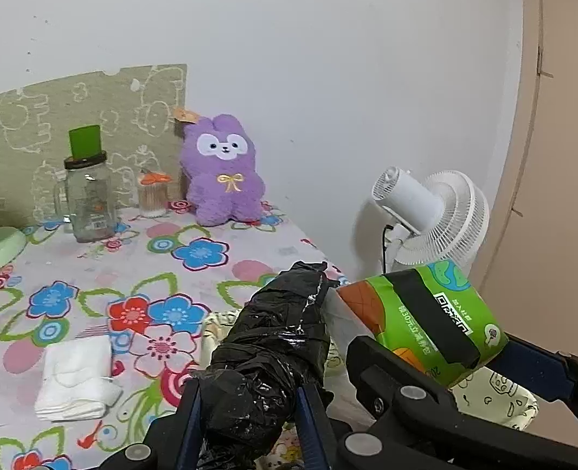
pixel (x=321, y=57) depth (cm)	66
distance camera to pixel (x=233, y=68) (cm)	60
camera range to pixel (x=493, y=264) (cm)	107
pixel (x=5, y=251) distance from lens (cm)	41
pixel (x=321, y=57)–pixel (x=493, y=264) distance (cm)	92
